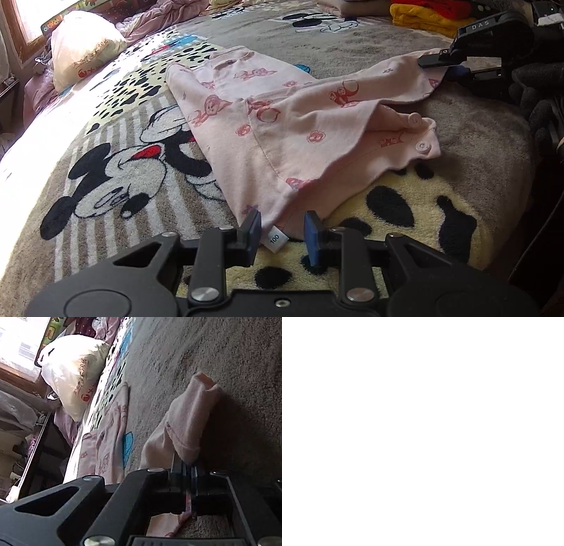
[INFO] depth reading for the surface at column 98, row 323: 141.0 centimetres
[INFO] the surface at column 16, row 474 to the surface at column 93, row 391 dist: 119.7 centimetres
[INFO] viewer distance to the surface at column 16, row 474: 204.6 centimetres
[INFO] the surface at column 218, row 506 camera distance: 8.9 centimetres
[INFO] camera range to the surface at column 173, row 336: 32.3 centimetres
